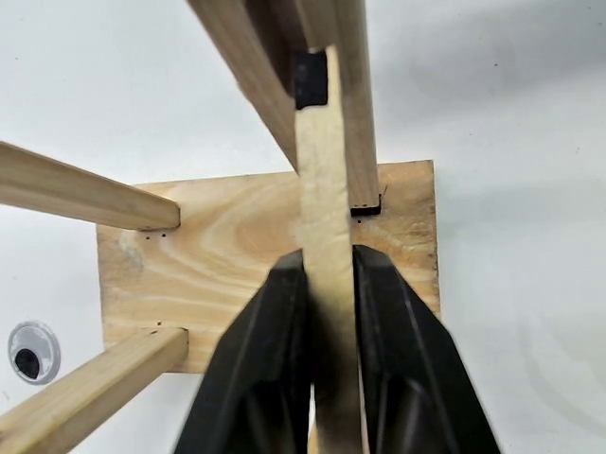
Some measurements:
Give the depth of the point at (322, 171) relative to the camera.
Around 0.073 m.
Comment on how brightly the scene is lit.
The scene is brightly lit, with only soft, faint shadows on the pale background.
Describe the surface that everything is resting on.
A plain, white, smooth surface
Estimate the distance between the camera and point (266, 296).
Around 0.066 m.
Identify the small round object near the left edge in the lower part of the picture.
It is a googly eye with a black pupil.
